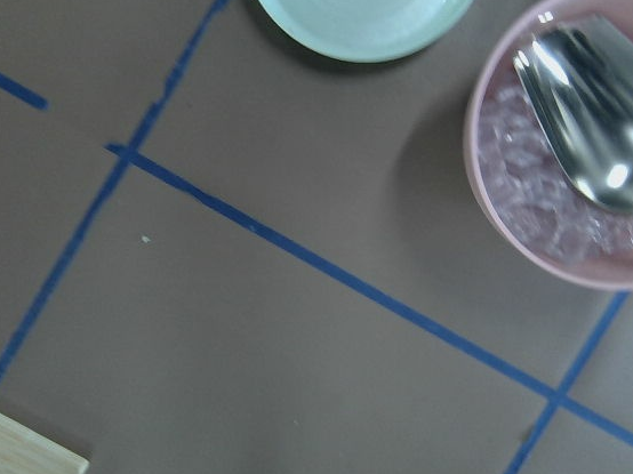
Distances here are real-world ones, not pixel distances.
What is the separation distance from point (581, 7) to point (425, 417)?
12.75 inches

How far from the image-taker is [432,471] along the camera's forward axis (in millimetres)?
437

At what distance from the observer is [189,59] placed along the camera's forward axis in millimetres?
408

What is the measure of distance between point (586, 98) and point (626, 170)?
2.12 inches

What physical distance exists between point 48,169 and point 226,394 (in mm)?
225

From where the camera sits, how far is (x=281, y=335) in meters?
0.425

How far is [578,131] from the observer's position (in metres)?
0.344

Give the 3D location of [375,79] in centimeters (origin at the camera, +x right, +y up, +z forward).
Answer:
(4.6, 12.4, 41.4)

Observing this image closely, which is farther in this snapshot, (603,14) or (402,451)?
(402,451)

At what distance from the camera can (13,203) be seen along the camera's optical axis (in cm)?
41.0

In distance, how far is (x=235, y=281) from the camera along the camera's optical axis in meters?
0.421

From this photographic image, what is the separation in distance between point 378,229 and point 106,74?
0.243 metres

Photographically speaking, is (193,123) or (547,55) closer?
(547,55)

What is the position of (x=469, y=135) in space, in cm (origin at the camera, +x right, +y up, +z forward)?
(9.7, 6.5, 33.3)

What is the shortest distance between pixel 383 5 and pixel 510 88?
119mm

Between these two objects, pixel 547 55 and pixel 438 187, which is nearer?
pixel 547 55

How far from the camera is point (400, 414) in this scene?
432 millimetres

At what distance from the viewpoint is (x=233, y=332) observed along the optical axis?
1.389 feet

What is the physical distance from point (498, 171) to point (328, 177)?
0.128m

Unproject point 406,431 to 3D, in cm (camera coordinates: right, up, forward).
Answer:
(7.3, -15.9, 43.4)

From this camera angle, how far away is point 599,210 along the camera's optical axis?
14.69 inches
